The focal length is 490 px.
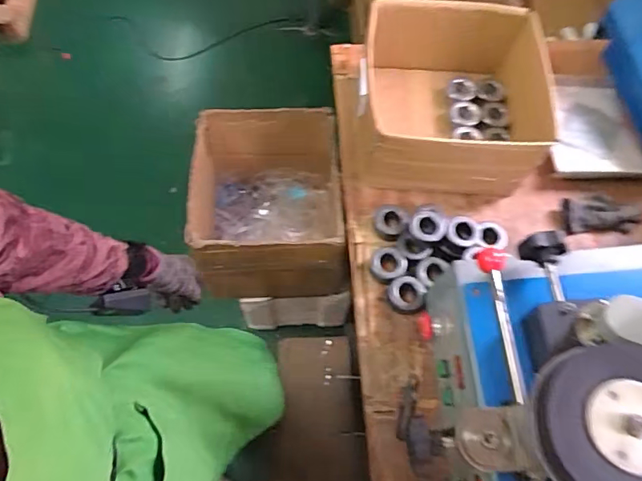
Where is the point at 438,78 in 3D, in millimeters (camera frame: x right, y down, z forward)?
(259, -360, 1070)

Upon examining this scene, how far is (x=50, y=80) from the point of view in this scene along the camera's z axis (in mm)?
1814

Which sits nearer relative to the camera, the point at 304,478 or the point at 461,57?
the point at 461,57

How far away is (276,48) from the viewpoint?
73.33 inches

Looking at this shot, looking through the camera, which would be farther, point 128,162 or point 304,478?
point 128,162

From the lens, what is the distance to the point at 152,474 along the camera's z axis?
1.562 feet

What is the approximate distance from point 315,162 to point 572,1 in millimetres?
917

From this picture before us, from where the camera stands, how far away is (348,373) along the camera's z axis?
1.390 m

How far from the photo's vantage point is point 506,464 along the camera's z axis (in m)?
0.498

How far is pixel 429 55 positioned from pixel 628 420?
840 millimetres

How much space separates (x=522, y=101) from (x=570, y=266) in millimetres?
464

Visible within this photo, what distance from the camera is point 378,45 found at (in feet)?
3.359

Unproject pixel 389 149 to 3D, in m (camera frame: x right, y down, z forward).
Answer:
(0.118, -0.157, 0.830)

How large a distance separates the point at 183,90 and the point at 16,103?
61.6 cm

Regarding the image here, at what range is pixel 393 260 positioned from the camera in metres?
0.885

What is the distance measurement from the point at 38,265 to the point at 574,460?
0.501 m

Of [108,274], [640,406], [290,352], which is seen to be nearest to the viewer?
[640,406]

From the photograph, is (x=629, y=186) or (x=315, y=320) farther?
(x=315, y=320)

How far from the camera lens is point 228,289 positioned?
1.138m

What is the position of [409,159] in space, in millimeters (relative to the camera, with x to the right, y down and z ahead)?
(154, -140, 841)

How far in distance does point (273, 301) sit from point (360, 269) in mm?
383

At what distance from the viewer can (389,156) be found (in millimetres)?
846

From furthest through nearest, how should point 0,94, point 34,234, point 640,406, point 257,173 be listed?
point 0,94
point 257,173
point 34,234
point 640,406
